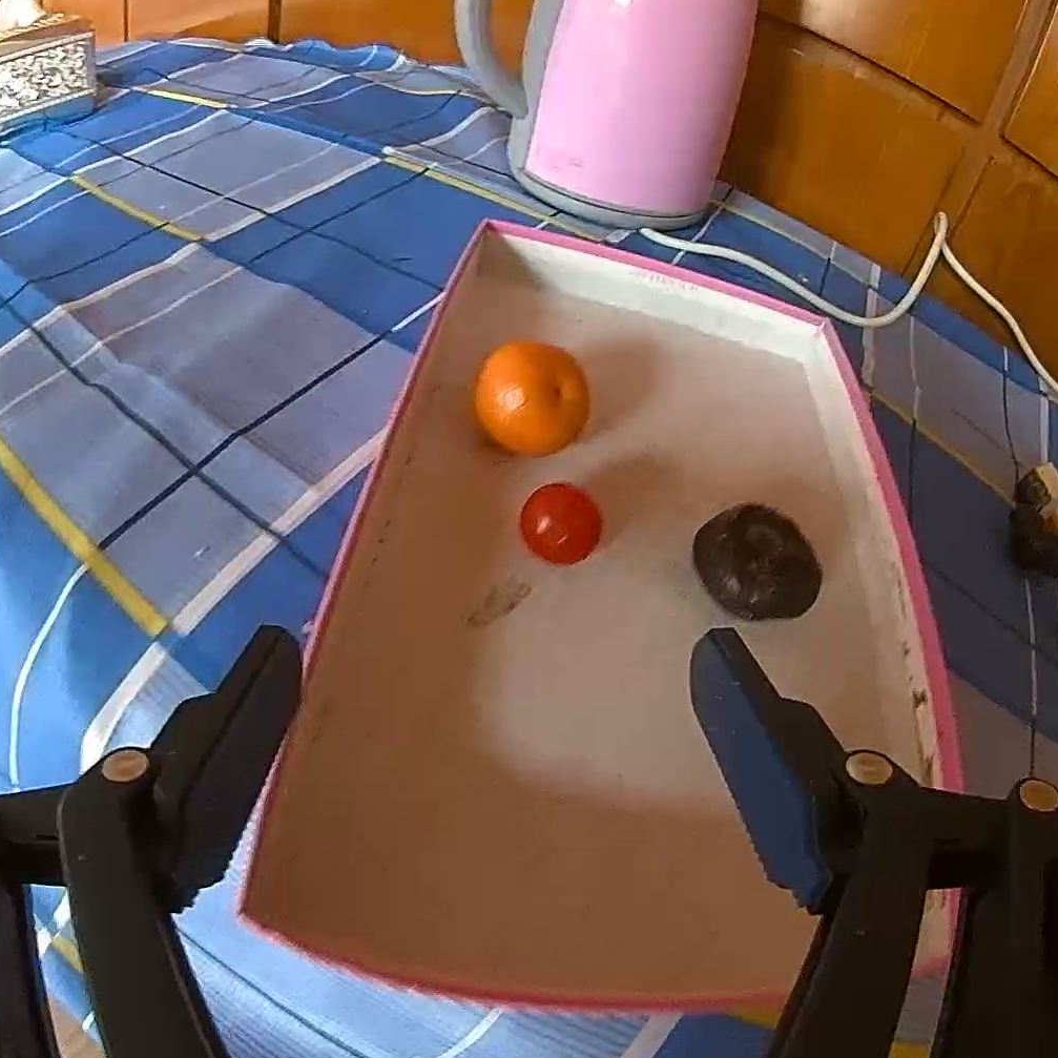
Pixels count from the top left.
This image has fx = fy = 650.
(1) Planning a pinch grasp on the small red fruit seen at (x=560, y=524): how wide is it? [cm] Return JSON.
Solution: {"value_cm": 2.6}
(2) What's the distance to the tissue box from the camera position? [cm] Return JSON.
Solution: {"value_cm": 35.5}
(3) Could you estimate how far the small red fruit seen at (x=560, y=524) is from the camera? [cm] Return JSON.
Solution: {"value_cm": 19.1}
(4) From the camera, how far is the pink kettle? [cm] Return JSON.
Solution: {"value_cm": 30.6}
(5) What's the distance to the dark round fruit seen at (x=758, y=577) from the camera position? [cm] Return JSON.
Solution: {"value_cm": 18.8}
